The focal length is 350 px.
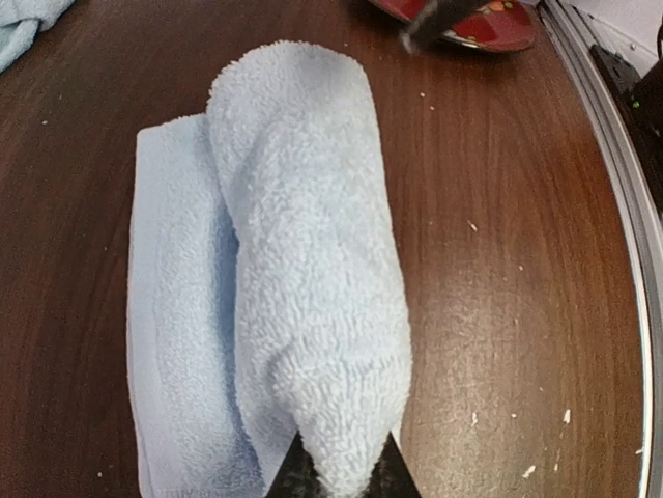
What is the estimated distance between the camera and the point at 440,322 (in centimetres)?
14.3

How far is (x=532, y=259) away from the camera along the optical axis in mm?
158

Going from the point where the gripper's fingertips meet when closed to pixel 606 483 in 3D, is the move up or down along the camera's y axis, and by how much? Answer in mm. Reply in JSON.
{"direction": "down", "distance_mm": 65}

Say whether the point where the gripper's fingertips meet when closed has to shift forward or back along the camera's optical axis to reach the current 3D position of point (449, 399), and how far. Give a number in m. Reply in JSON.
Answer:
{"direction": "forward", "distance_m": 0.038}

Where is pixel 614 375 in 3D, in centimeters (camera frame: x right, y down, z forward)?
(14.8, 6.2, 14.1)

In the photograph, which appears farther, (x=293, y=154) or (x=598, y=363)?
(x=598, y=363)

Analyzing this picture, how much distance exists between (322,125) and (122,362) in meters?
0.122

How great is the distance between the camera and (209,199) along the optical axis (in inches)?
4.77

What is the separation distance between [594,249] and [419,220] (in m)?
0.112

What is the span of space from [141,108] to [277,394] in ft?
0.592

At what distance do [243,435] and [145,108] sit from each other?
0.179 meters

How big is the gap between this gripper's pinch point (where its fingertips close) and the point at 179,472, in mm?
58

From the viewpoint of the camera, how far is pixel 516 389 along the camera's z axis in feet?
0.443

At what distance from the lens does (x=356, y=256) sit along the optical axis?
8.6 cm

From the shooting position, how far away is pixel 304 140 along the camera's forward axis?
0.092 meters

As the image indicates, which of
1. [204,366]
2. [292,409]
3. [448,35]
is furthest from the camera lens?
[448,35]

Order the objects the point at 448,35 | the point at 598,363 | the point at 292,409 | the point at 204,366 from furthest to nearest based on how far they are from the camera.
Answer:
1. the point at 448,35
2. the point at 598,363
3. the point at 204,366
4. the point at 292,409

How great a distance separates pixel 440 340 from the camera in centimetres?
14.0

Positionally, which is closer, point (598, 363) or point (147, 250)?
point (147, 250)

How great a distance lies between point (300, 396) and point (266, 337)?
1.7cm

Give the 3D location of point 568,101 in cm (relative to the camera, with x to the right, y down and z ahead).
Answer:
(17.7, -12.3, 21.2)

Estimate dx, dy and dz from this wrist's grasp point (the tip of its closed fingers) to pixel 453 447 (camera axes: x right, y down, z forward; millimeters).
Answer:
(45, 24, 31)

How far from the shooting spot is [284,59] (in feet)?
0.352

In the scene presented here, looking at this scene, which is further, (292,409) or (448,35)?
(448,35)

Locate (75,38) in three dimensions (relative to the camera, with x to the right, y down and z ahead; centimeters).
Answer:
(-22.1, -18.3, 19.1)

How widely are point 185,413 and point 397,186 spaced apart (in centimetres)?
13.3

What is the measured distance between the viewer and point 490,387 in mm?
135
